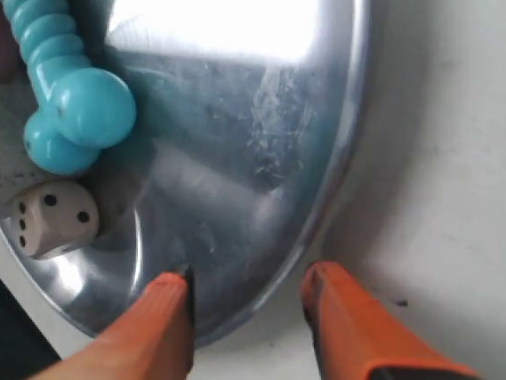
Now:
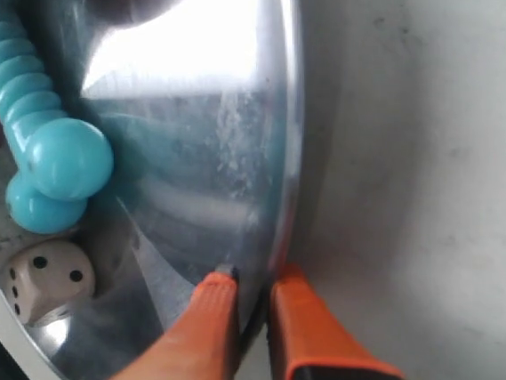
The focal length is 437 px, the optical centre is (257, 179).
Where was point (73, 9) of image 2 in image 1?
out of view
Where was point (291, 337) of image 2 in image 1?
on the gripper
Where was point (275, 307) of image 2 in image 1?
on the gripper
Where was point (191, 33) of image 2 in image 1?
out of view
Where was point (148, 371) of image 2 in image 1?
on the gripper
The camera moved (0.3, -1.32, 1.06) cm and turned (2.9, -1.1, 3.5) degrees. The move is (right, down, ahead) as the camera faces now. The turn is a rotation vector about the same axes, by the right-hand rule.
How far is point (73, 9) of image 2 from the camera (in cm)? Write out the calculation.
Match in image 1: out of view, so can't triangulate
Depth: about 16.9 cm
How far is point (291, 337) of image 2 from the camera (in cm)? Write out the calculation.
Match in image 1: it moves with the camera, so can't triangulate
Depth: about 8.2 cm
